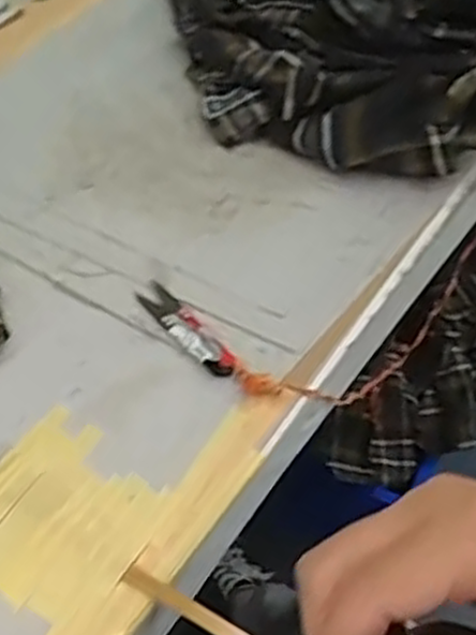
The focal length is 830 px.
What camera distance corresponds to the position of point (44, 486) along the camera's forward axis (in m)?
0.474

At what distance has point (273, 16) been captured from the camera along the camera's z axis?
745 mm

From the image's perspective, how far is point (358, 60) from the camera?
709 millimetres

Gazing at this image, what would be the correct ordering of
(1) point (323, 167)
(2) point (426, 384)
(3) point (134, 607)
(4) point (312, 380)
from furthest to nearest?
(2) point (426, 384)
(1) point (323, 167)
(4) point (312, 380)
(3) point (134, 607)

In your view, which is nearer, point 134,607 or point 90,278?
point 134,607

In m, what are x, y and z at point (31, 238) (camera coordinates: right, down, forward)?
(-0.161, -0.061, 0.640)

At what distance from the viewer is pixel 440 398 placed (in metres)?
1.141

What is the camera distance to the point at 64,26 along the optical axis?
0.834 m

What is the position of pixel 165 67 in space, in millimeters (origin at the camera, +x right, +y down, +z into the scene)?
(-70, -231, 798)

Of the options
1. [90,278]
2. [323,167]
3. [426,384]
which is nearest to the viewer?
[90,278]

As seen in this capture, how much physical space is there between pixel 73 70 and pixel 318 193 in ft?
0.910

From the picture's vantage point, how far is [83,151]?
70.9 centimetres

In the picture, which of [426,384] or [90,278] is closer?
[90,278]

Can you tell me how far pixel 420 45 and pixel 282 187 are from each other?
15.0 cm

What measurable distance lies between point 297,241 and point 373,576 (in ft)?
1.369

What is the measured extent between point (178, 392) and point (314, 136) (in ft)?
0.854

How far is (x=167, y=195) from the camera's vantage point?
2.231 feet

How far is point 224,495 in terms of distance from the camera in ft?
1.622

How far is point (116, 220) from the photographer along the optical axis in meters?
0.658

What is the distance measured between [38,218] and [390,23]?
0.310m

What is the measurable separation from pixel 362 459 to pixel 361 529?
2.633 ft

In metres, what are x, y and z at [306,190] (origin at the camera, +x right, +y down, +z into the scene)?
(0.052, -0.099, 0.682)
